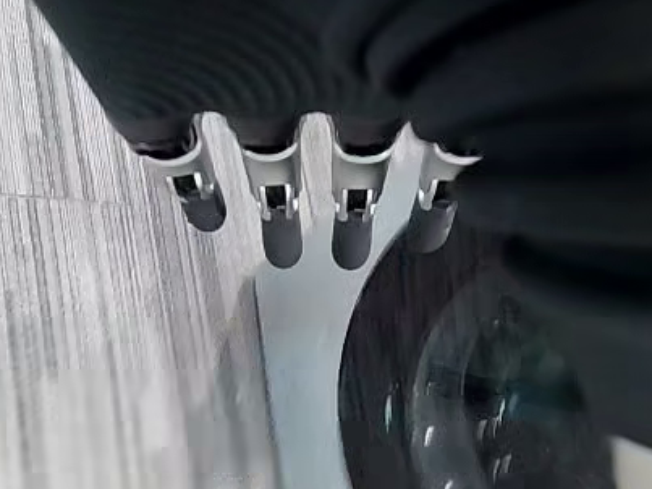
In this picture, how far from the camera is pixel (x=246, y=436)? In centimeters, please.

~62.6 cm

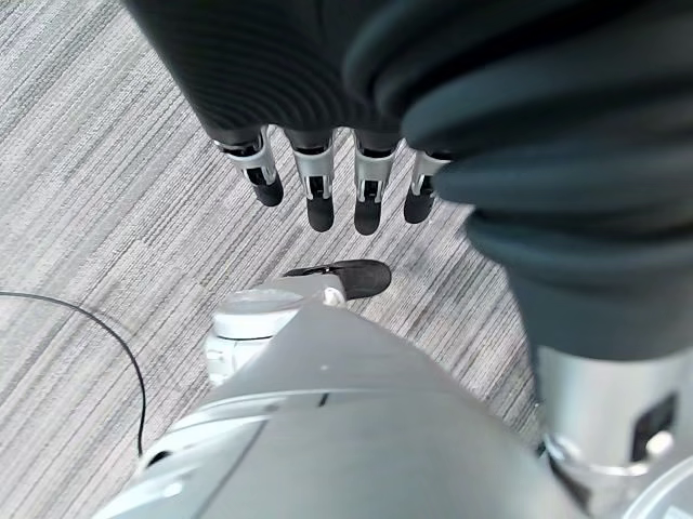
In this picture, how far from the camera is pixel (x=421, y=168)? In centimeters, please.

~14.7 cm

